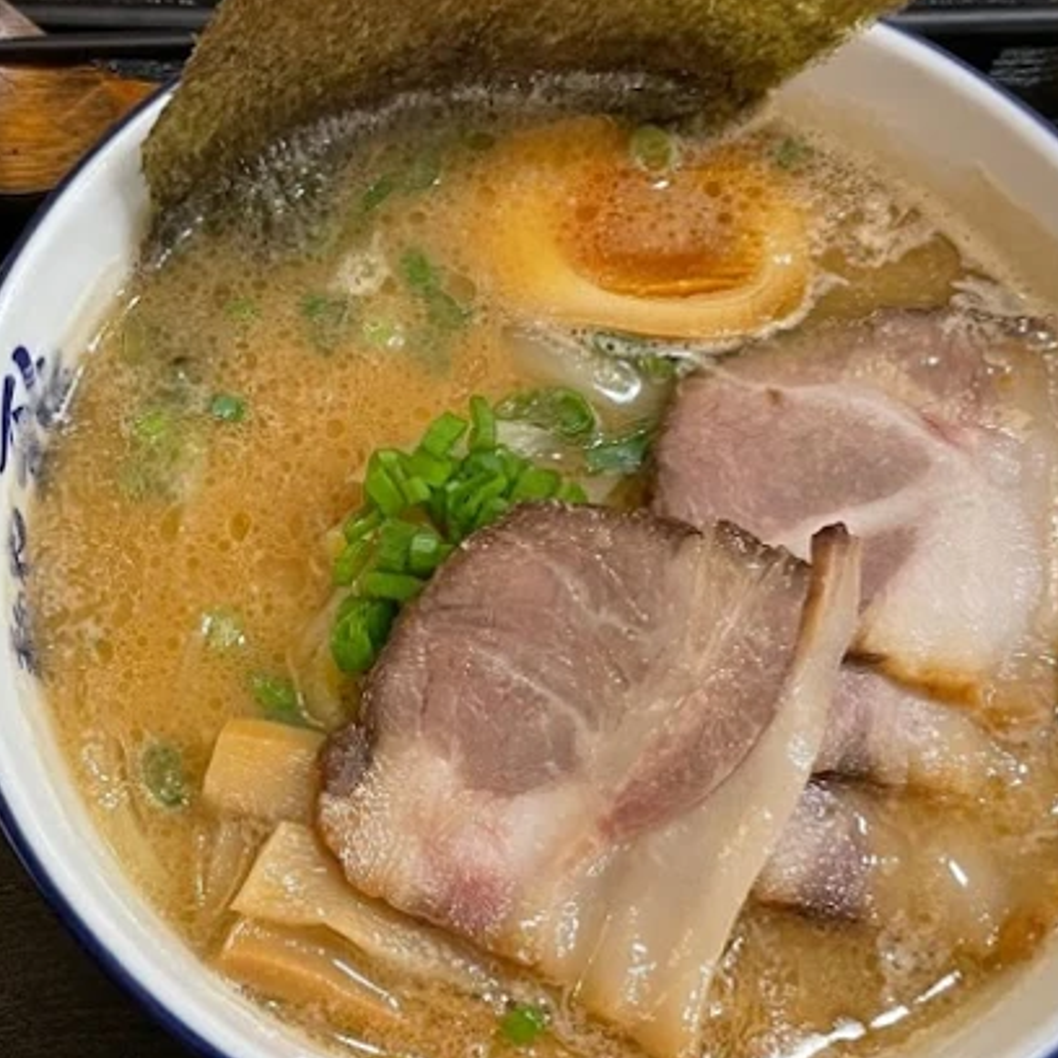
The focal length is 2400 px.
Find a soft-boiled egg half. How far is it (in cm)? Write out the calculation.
Location: (641, 229)
Edge pixels: (473, 195), (807, 260)
Apparent size = sqrt((807 - 473)**2 + (260 - 195)**2) = 340 px
Physical size ~ 5.6 cm
Distance = focal length * physical size / apparent size = 2400 * 5.6 / 340 = 39.5 cm
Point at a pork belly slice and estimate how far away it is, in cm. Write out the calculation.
Location: (595, 750)
Edge pixels: (442, 924), (828, 532)
Apparent size = sqrt((828 - 442)**2 + (924 - 532)**2) = 550 px
Physical size ~ 7.8 cm
Distance = focal length * physical size / apparent size = 2400 * 7.8 / 550 = 34.0 cm
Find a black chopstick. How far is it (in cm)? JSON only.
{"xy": [924, 24], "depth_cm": 40.0}
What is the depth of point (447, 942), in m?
0.341
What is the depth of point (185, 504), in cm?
37.9
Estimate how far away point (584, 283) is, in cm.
39.2
